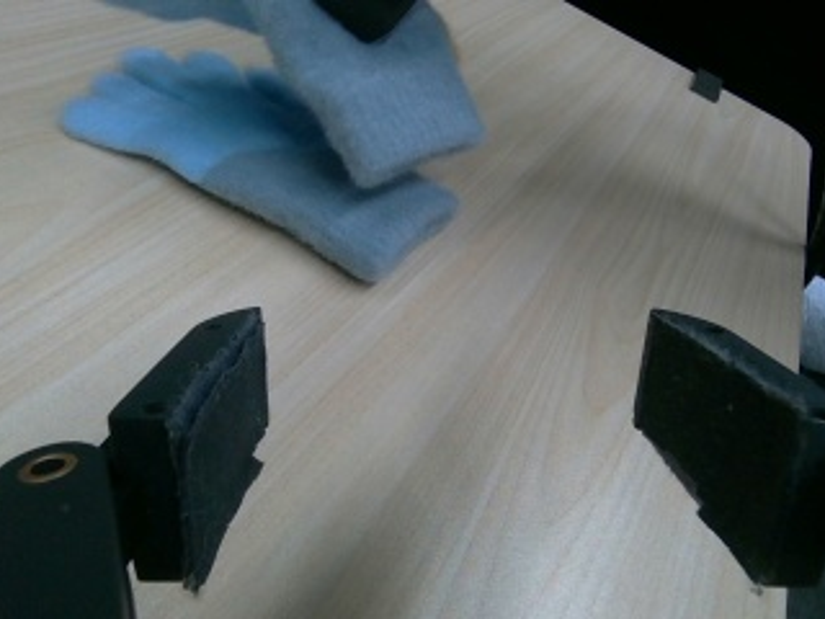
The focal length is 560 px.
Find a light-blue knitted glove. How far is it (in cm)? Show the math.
Pixel: (212, 119)
Edge pixels: (108, 73), (434, 234)
Size in the image = √((434 − 108)² + (234 − 73)²) = 364 px
Real size ≈ 13.4 cm
Distance = focal length × real size ÷ size in the image = 560 × 13.4 ÷ 364 = 20.6 cm
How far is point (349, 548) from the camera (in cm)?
12.8
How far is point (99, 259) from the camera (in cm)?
15.8
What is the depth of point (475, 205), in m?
0.226
